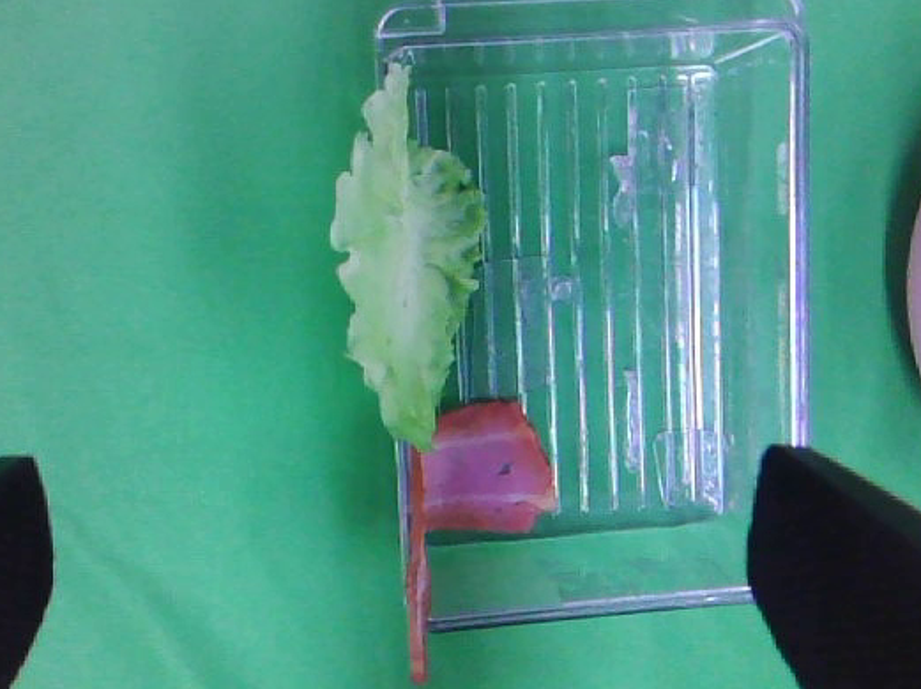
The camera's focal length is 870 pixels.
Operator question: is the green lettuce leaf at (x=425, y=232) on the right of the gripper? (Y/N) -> Y
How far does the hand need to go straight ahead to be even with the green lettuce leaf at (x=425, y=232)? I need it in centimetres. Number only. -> 19.3
